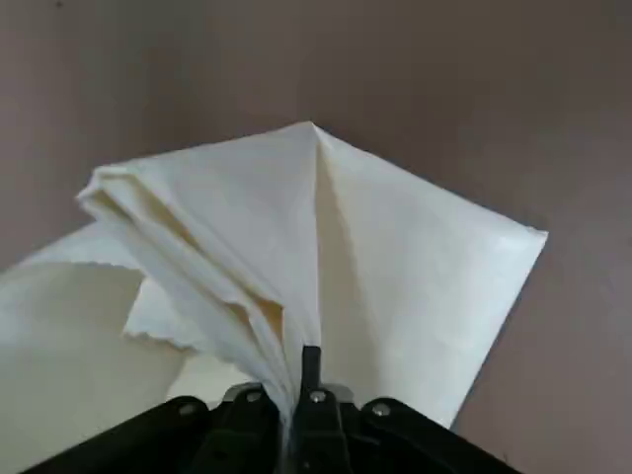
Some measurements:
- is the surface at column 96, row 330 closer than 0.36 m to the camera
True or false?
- true
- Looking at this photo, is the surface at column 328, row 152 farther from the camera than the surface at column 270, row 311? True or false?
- true
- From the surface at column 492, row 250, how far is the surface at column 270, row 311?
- around 0.164 m
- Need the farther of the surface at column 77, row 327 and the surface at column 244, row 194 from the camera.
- the surface at column 77, row 327
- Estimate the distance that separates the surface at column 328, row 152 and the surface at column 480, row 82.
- around 0.110 m
